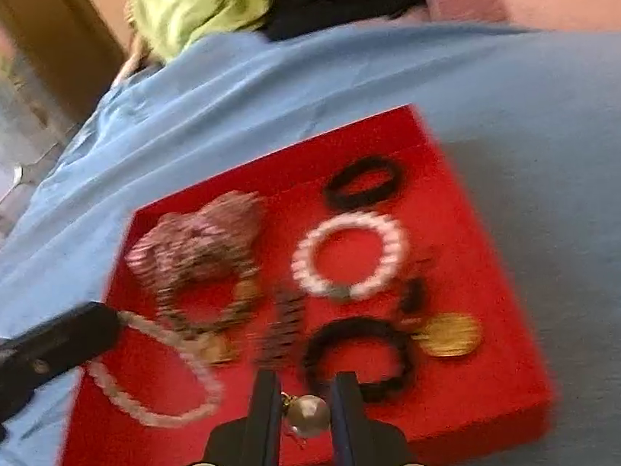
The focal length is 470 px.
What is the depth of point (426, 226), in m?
0.27
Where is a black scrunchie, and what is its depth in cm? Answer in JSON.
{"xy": [335, 192], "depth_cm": 31.7}
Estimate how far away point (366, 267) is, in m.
0.27
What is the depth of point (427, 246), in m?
0.26
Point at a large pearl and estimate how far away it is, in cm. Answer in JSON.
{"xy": [305, 412], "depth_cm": 12.0}
